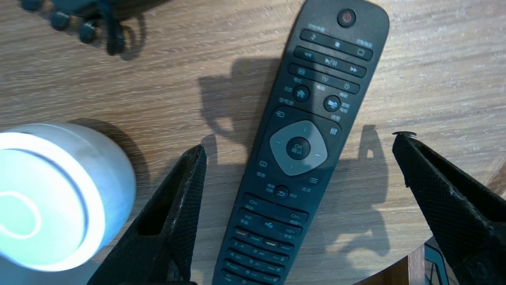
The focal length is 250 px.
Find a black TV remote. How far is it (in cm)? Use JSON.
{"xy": [340, 31], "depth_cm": 13.0}
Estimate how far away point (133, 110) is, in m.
0.18
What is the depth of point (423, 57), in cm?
14.7
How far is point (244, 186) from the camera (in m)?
0.16
